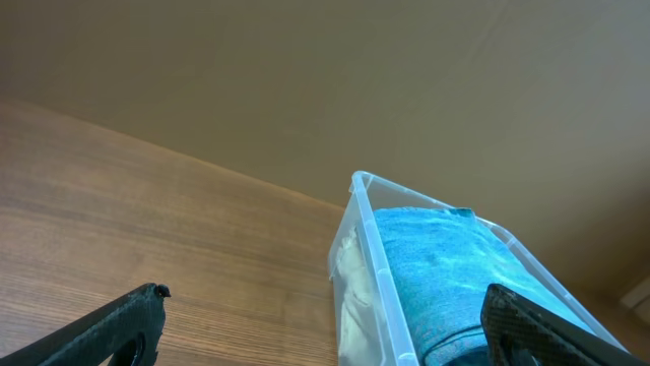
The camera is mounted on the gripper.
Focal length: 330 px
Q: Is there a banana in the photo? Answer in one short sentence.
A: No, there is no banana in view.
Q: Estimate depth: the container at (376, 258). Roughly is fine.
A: Around 29 centimetres.
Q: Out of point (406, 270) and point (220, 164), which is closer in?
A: Point (406, 270).
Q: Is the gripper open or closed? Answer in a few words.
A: It is open.
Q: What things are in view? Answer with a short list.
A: Clear plastic bin, blue cloth, white cloth, wooden surface, plain wall, black gripper fingers
